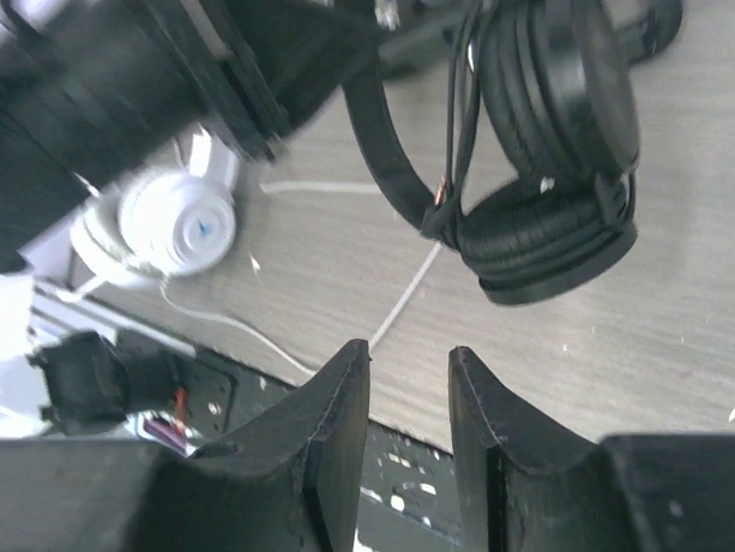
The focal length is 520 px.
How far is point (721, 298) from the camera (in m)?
0.326
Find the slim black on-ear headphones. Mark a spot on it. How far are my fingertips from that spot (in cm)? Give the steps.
Where the fingertips would meet: at (406, 357), depth ≈ 14.9 cm
Slim black on-ear headphones: at (548, 233), depth ≈ 17.4 cm
Forward = object depth - fingertip depth = 17.4 - 14.9 = 2.5 cm
Right of the fingertips ≈ 4.7 cm
Down from the fingertips ≈ -3.9 cm
Total distance = √(forward² + right² + down²) = √(2.5² + 4.7² + (-3.9)²) = 6.6 cm
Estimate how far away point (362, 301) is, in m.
0.458
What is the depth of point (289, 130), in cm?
23.8
